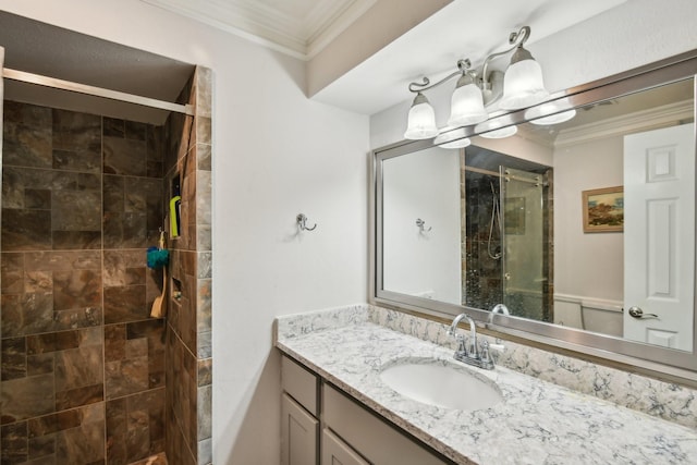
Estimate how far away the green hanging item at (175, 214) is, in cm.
168.5
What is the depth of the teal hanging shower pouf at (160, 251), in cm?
191.4
